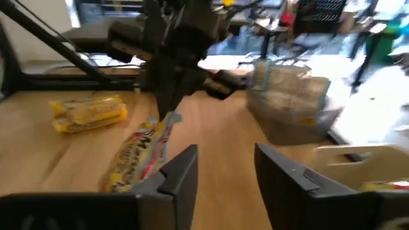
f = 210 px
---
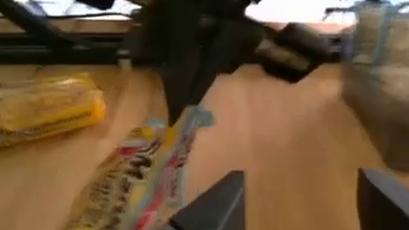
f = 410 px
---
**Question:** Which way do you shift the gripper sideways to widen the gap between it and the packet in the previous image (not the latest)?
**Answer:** right

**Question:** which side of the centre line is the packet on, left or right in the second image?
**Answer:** left

